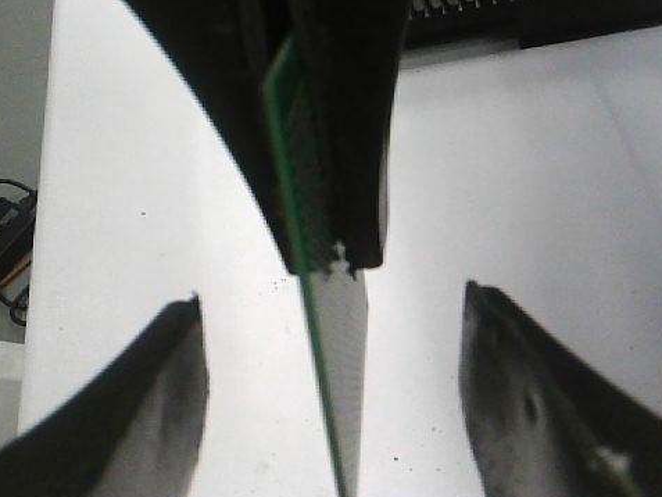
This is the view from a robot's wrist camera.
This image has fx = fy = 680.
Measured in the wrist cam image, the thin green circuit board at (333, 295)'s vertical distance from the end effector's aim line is one centimetre up.
